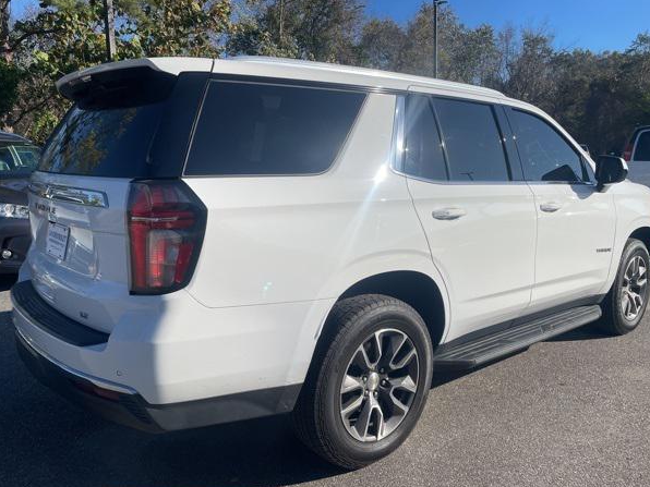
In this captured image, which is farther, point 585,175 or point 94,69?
point 585,175

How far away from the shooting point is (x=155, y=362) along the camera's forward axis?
2.25 m

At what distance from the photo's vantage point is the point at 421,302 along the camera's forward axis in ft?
10.8

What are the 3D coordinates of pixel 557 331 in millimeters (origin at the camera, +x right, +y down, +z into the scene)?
(1575, 597, 3996)

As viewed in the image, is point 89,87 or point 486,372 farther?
point 486,372

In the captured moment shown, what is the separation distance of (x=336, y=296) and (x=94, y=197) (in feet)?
3.69

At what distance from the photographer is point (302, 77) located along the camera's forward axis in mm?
2799

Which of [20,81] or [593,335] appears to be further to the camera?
[20,81]

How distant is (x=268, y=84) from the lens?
2.68 m

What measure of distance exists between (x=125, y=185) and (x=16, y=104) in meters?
14.7

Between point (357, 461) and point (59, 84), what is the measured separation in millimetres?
2489

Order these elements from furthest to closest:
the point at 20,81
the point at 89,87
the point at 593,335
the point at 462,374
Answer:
1. the point at 20,81
2. the point at 593,335
3. the point at 462,374
4. the point at 89,87

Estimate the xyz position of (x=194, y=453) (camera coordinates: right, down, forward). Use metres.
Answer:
(-0.68, 1.09, 3.09)

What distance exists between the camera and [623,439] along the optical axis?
3.24 meters

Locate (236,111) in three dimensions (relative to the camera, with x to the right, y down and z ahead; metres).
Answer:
(-0.38, -0.57, 2.55)

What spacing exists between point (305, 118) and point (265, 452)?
1723mm

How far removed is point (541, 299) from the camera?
3.97m

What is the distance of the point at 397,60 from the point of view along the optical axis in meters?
32.9

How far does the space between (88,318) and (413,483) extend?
1.68 meters

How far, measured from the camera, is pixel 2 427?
3.31m

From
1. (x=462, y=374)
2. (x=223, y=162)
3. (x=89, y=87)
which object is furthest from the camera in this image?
(x=462, y=374)

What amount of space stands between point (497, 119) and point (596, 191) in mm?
1124

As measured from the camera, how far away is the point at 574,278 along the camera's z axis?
4.24m
